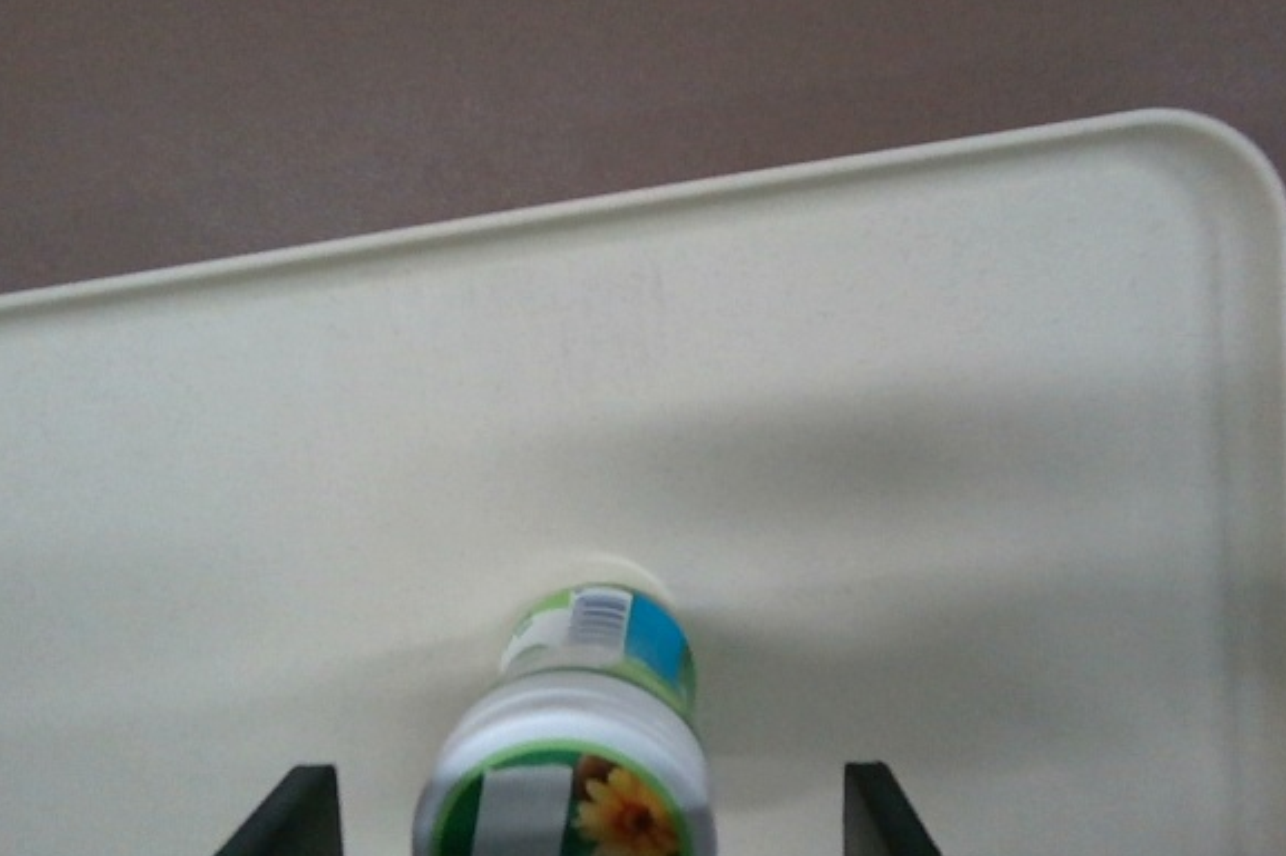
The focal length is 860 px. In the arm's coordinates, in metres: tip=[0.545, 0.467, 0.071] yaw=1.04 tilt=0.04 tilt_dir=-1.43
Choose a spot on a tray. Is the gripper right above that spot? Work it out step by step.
Tray: pixel (934, 420)
Where the gripper would land: (596, 771)
Error right in the image ≈ 0.081 m
Error up in the image ≈ 0.055 m
Image right, in the arm's axes = (cos(yaw), sin(yaw)) = (cos(1.04), sin(1.04)) = (0.506, 0.862)
Image up, in the arm's axes = (-sin(yaw), cos(yaw)) = (-0.862, 0.506)
Move = error right × image right + error up × image up = 0.081 × (0.506, 0.862) + 0.055 × (-0.862, 0.506) = (-0.006, 0.098) m
Target = tip + move = (0.545, 0.467) + (-0.006, 0.098) = (0.539, 0.565) m
Distance to move = √((-0.006)² + 0.098²) = 0.098 m
Lined up (within 0.02 m)? 0.098 ≥ 0.02, so no
